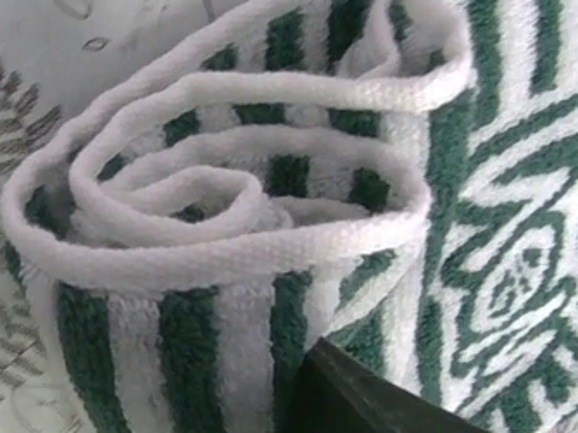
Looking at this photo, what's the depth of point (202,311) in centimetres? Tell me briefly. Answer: Roughly 11.4 cm from the viewpoint.
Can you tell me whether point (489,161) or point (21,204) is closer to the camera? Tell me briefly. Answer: Point (21,204) is the nearer one.
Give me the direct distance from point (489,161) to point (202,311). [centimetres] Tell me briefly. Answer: 9.2 cm
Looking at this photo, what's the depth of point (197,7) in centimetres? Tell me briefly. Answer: Depth: 13.7 cm.
